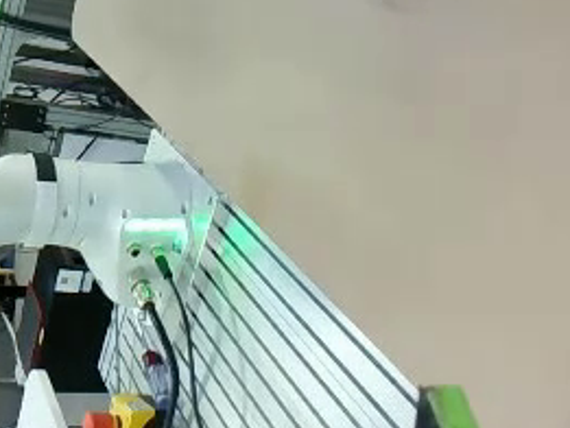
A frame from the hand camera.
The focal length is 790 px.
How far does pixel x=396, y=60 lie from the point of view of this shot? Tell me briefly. Looking through the camera, pixel x=396, y=60 is about 18.3 inches away.
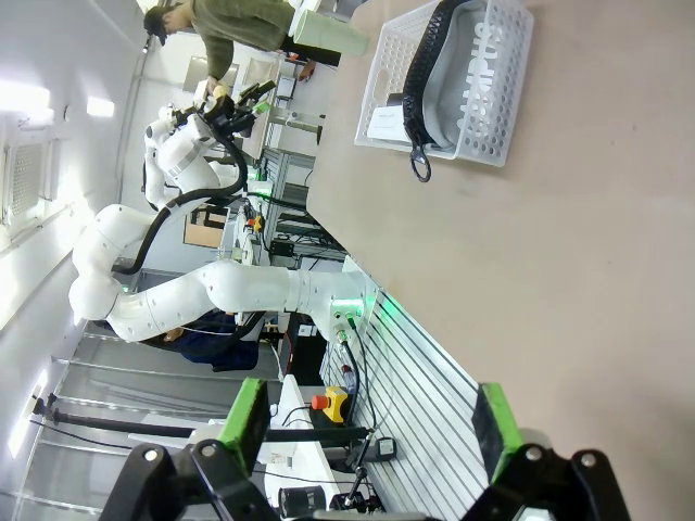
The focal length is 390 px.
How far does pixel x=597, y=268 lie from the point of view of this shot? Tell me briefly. Looking through the camera, pixel x=597, y=268 is about 11.1 inches away.
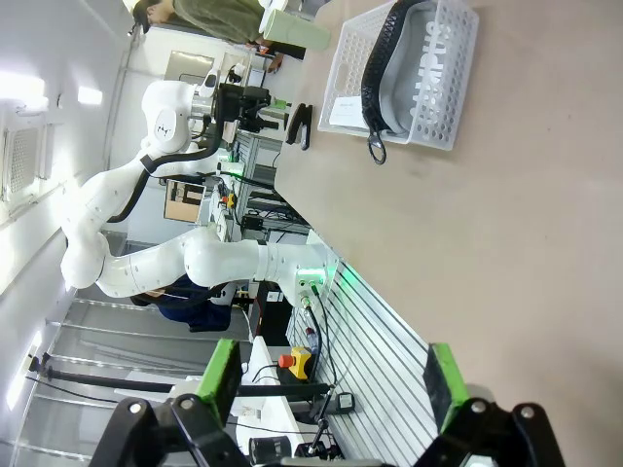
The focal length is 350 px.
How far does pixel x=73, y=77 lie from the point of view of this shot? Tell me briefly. Looking through the camera, pixel x=73, y=77 is about 100.4 inches away.
